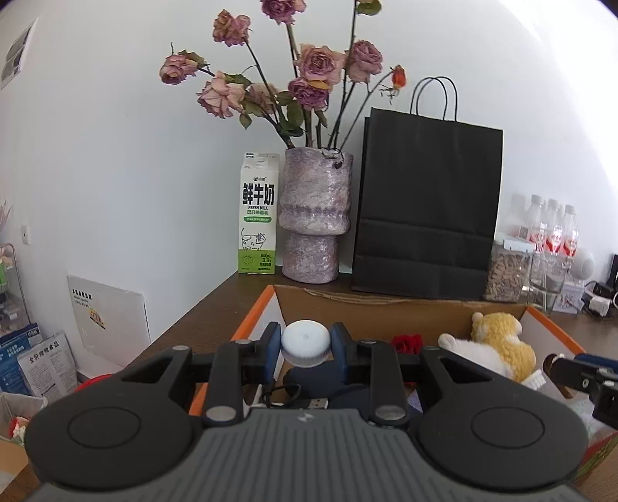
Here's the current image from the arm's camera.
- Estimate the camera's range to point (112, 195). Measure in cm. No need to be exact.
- 70 centimetres
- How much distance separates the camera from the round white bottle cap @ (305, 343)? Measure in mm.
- 132 millimetres
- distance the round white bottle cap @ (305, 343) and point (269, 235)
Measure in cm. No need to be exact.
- 43 centimetres
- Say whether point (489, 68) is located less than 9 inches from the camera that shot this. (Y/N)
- N
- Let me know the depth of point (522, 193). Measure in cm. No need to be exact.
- 52 centimetres
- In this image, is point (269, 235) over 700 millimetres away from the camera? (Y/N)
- N
